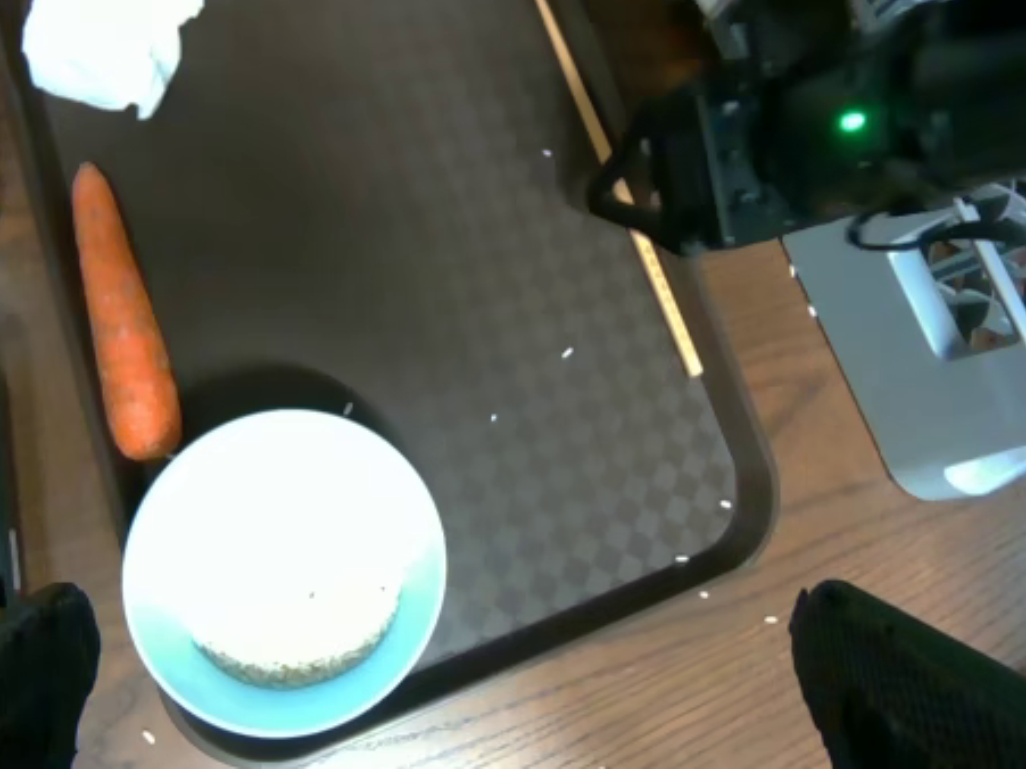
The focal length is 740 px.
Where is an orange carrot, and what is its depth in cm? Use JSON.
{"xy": [137, 385], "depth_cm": 30.1}
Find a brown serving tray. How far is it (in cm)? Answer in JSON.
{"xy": [390, 283], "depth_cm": 36.2}
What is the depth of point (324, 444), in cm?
29.9
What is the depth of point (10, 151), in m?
0.335
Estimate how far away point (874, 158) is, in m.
0.228
